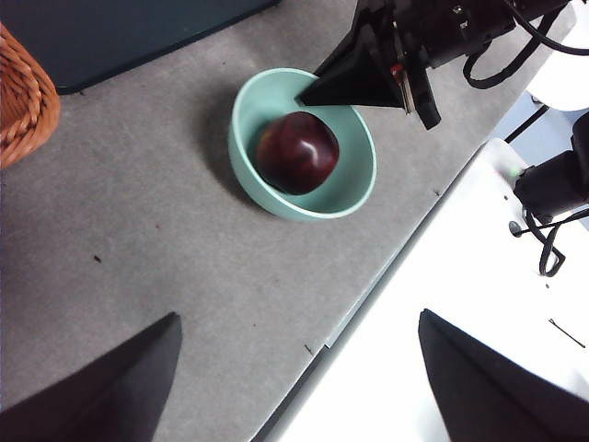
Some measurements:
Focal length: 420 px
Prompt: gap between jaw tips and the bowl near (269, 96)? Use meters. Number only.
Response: 0.250

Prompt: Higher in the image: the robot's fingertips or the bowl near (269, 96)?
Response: The bowl near (269, 96).

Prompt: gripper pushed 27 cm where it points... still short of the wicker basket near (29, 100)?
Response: No.

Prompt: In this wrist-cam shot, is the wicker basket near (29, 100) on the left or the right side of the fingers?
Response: left

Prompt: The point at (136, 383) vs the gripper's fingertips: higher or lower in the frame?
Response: Lower.

